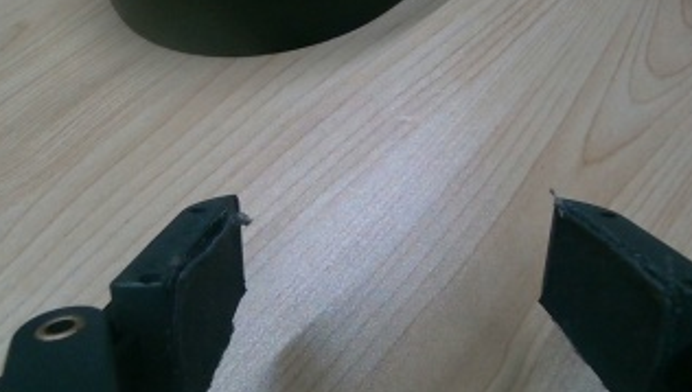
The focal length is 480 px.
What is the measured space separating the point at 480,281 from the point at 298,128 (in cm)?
7.6

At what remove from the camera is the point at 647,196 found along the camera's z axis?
0.430 feet

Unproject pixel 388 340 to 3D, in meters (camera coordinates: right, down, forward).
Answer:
(0.011, 0.036, 0.117)

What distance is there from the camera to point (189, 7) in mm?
168

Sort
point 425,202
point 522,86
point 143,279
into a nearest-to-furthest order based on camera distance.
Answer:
point 143,279, point 425,202, point 522,86

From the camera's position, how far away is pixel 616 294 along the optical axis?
7.4 centimetres

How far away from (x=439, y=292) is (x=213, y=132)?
0.301ft

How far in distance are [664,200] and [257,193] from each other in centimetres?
11.6

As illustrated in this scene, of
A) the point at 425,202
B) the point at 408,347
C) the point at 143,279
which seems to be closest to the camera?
the point at 143,279

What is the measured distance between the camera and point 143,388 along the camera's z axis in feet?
0.23

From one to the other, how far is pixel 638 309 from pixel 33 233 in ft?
0.52

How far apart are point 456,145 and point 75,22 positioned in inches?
6.79

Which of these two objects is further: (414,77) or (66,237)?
(414,77)

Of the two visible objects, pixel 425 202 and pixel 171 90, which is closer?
pixel 425 202

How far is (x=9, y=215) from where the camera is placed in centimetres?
15.0

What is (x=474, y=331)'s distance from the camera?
0.12 meters

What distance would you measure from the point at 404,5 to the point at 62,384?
6.88 inches

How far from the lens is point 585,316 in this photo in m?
0.08

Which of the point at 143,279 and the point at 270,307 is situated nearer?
the point at 143,279

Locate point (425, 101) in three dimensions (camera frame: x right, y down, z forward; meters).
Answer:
(0.027, -0.031, 0.159)

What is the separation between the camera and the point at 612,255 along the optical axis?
75mm

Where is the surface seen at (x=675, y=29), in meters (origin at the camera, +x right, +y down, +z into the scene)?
(0.116, -0.058, 0.166)

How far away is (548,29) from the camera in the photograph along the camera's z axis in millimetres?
173
